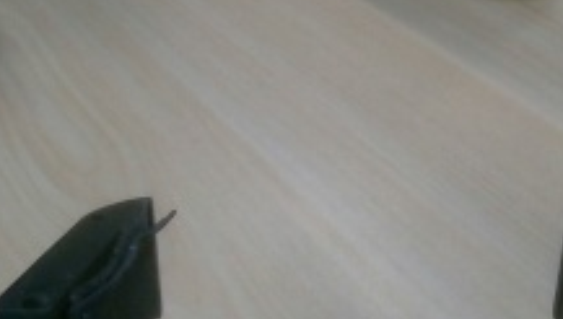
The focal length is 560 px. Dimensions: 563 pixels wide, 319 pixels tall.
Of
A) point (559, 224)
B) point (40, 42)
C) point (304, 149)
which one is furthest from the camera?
point (40, 42)

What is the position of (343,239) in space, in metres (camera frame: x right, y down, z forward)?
(0.019, 0.024, 0.168)

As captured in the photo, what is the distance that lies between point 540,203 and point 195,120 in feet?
0.395

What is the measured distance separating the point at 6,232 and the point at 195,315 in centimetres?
7.5

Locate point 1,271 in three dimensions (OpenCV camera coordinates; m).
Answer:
(-0.087, 0.035, 0.177)

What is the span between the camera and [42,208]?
19.2 centimetres

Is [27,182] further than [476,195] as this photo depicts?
Yes

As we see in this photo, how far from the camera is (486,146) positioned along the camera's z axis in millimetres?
183

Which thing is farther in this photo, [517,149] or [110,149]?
[110,149]

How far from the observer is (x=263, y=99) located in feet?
0.688

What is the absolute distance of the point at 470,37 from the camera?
217 millimetres

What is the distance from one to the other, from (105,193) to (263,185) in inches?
2.14

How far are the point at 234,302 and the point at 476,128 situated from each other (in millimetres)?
99

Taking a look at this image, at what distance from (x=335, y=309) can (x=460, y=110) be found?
8.5cm

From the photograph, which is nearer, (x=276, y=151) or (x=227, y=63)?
(x=276, y=151)

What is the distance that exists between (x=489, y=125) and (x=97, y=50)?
16.0 centimetres

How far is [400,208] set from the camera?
172mm

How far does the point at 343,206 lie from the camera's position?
6.90 inches

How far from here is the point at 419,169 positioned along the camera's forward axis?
18.1 cm

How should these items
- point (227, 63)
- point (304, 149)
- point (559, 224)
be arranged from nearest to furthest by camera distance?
1. point (559, 224)
2. point (304, 149)
3. point (227, 63)

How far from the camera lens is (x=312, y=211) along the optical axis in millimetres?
176

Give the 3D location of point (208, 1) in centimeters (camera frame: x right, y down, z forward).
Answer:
(-3.2, -6.9, 25.4)

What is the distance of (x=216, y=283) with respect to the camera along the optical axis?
0.164 meters
